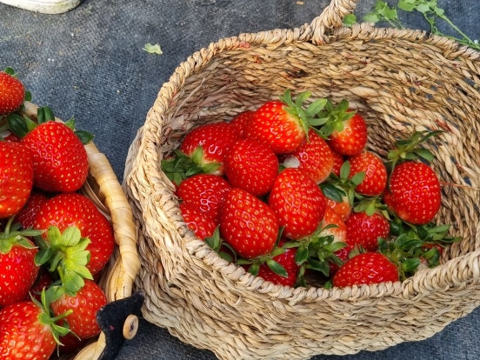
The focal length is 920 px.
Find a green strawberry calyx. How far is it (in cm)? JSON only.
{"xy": [65, 256], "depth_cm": 45.5}
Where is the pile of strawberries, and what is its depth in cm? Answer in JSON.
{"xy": [310, 195], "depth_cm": 50.6}
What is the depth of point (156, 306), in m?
0.525
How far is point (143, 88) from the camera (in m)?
0.674
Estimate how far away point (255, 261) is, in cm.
49.9
